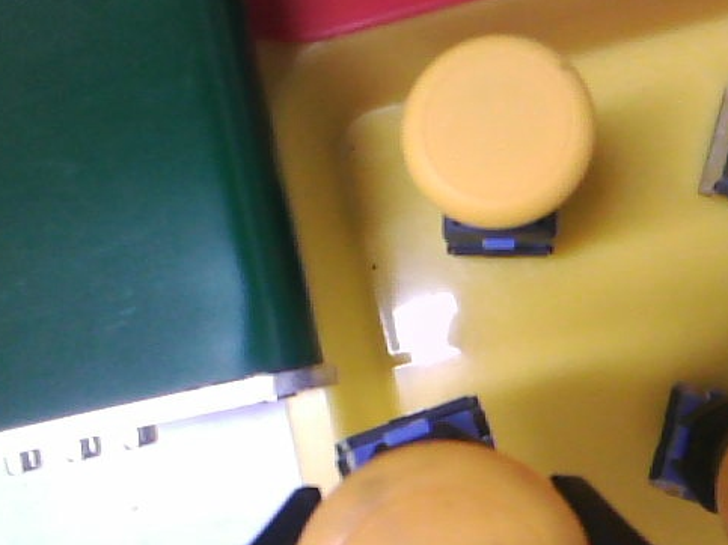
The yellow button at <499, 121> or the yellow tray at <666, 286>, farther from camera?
The yellow tray sits farther back.
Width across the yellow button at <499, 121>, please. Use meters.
The yellow button at <499, 121>: about 0.037 m.
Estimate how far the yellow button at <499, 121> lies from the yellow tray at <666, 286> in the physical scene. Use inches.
Somewhere around 3.7 in.
